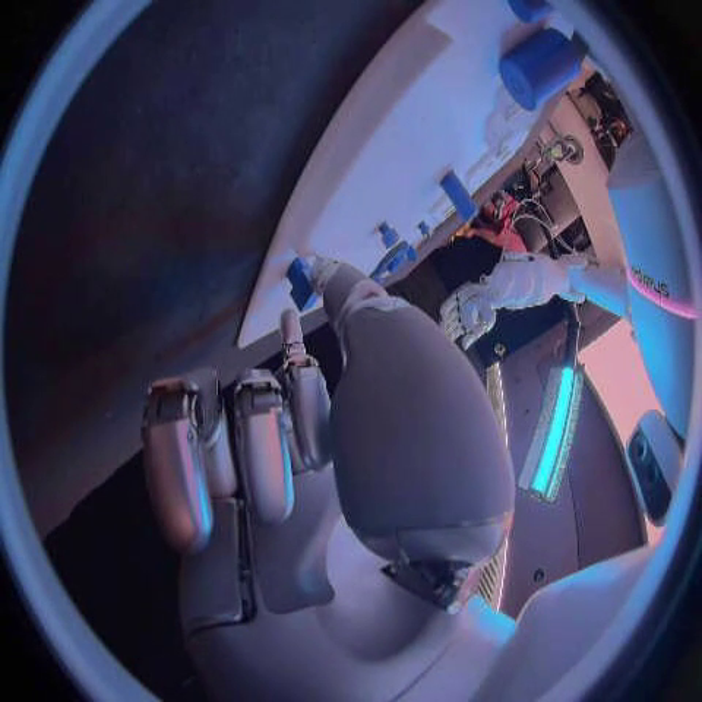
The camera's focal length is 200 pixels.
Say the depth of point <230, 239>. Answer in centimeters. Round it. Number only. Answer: 8
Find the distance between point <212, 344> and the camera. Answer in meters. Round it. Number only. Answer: 0.14
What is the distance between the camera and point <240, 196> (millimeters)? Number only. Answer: 68
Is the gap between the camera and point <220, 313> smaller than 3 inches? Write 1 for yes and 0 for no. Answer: 0
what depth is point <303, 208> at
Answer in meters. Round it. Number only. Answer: 0.09
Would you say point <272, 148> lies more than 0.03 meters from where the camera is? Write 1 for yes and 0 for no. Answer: 1
